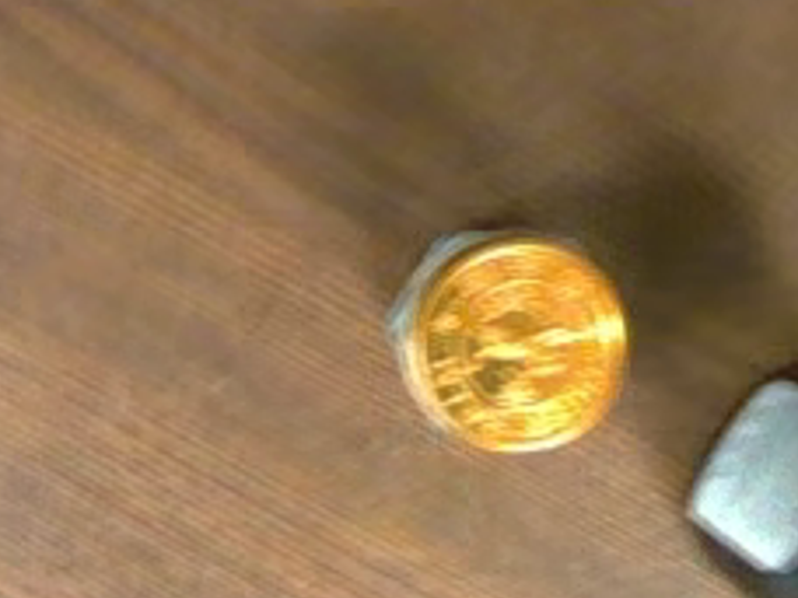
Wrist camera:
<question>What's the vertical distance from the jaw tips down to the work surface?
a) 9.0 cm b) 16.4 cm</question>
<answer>b</answer>
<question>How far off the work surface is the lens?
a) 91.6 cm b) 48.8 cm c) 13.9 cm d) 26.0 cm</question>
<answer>d</answer>
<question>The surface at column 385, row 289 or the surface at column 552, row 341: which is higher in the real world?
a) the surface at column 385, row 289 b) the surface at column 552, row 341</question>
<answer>b</answer>
